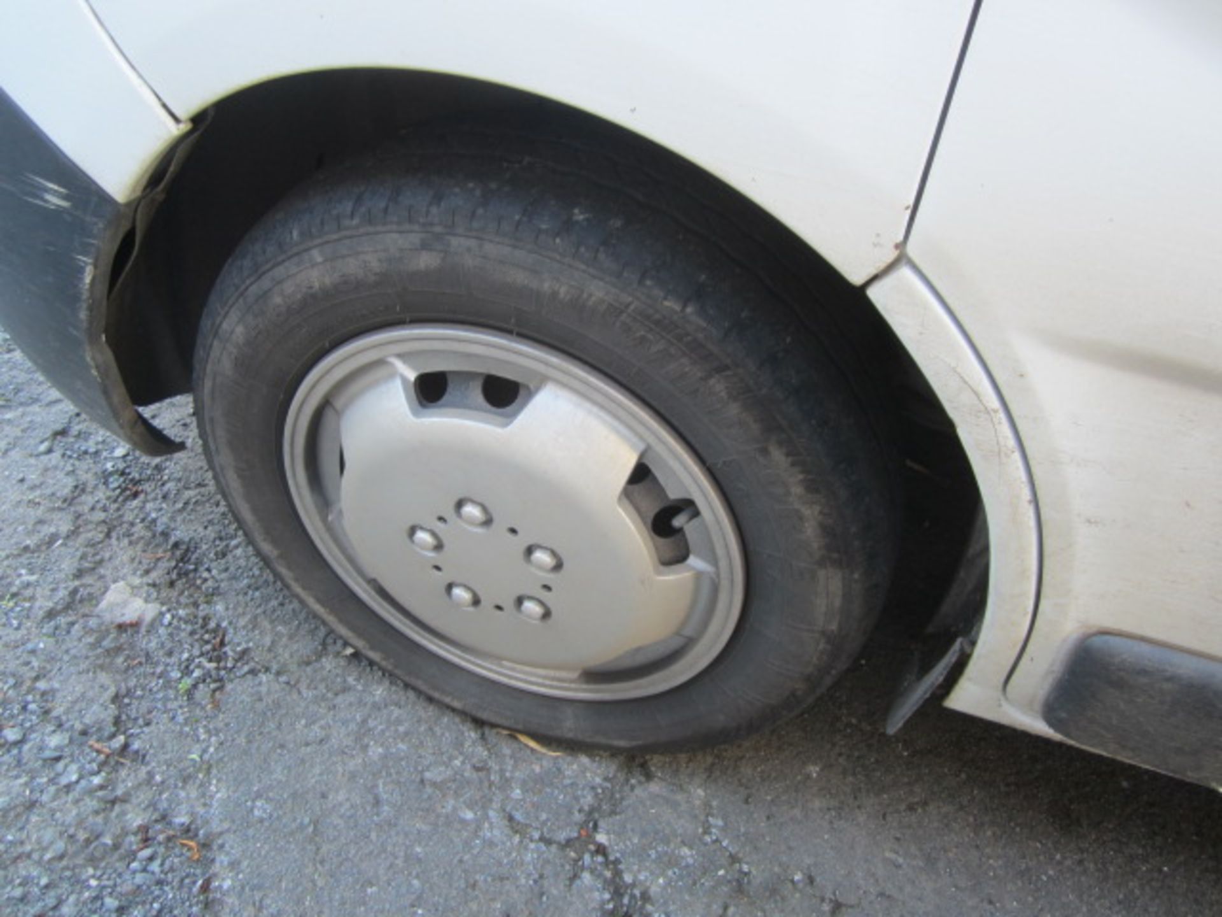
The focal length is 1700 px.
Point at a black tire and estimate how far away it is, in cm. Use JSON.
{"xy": [601, 314], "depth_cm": 136.0}
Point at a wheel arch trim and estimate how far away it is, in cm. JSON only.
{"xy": [991, 478], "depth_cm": 128.4}
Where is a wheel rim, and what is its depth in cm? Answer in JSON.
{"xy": [515, 512], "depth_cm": 148.2}
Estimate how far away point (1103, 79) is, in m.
1.122
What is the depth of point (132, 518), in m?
1.931
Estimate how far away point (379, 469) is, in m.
1.520
